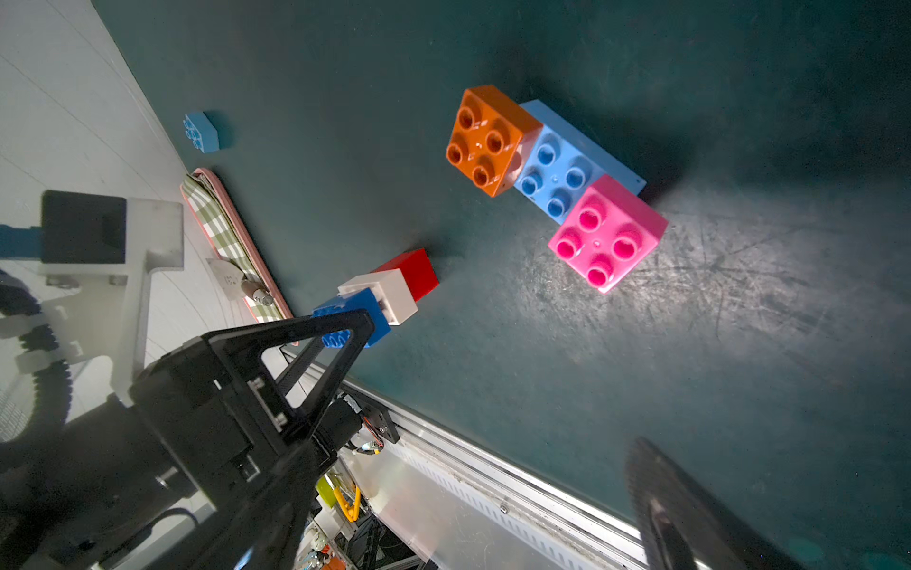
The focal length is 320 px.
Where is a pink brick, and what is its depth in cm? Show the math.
Pixel: (612, 230)
Edges: (573, 208), (640, 261)
Apparent size = sqrt((640 - 573)^2 + (261 - 208)^2) = 85 px
Physical size ≈ 3.2 cm
Depth = focal length * physical size / apparent size = 320 * 3.2 / 85 = 12.0 cm
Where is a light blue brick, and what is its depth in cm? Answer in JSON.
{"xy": [567, 163], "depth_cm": 14.3}
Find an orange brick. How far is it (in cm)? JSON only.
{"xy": [495, 131], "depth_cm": 13.1}
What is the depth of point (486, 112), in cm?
13.5
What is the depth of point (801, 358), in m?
0.14
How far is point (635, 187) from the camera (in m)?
0.14
